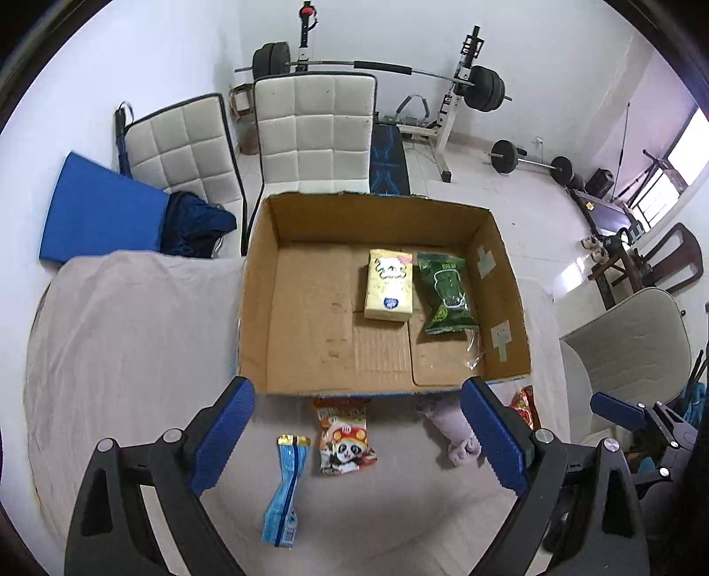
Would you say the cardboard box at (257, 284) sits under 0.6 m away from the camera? yes
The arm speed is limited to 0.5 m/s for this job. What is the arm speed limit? 0.5 m/s
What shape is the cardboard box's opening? Roughly rectangular
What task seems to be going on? Two robot arms seem to be moving packaged items into or out of a cardboard box.
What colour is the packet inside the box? The packet inside the box is green.
